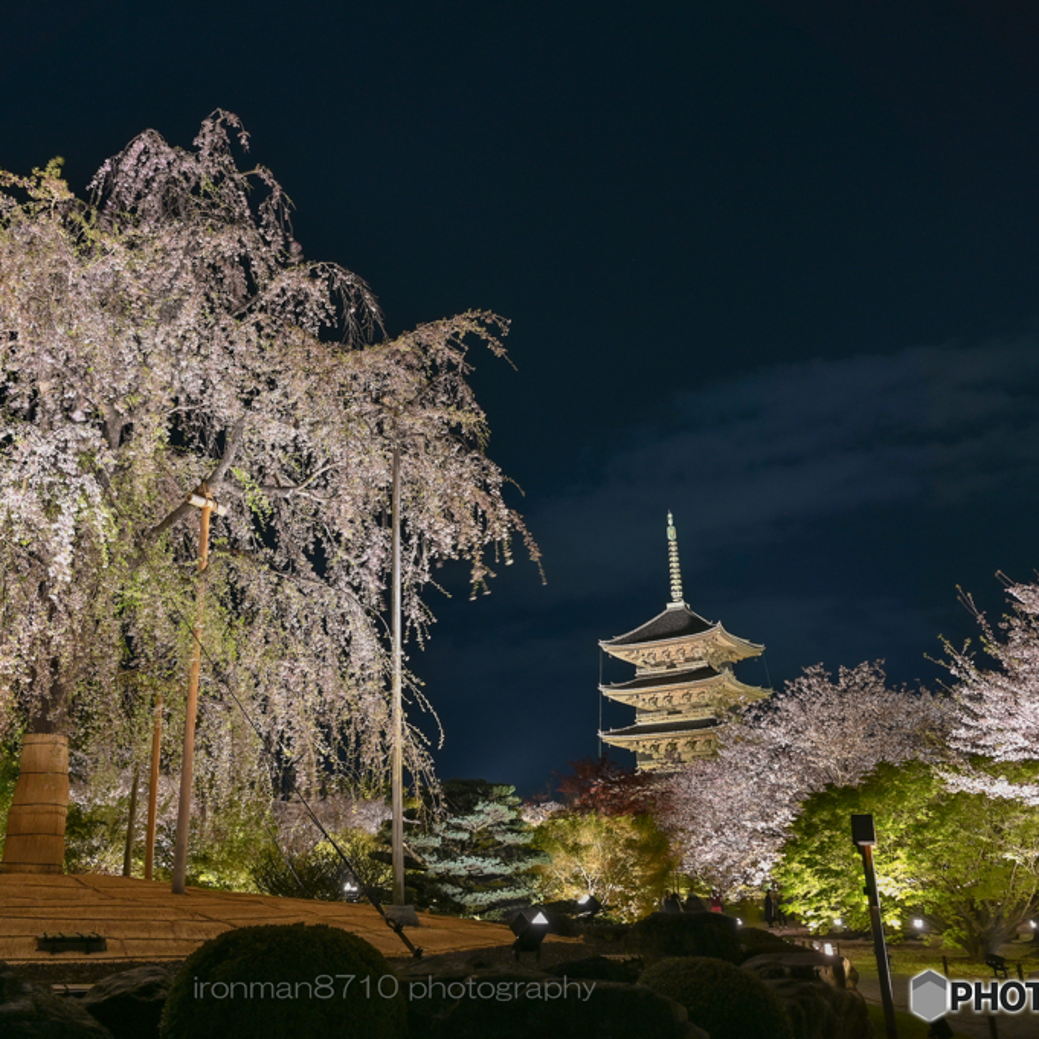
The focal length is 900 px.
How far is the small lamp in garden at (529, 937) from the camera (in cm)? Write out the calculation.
Endpoints: (539, 909), (539, 959)
Real size ≈ 34.7 cm
Size in pixels = 959 − 909 = 50 px
Distance from the camera = focal length × real size ÷ size in pixels = 900 × 34.7 ÷ 50 = 624.6 cm
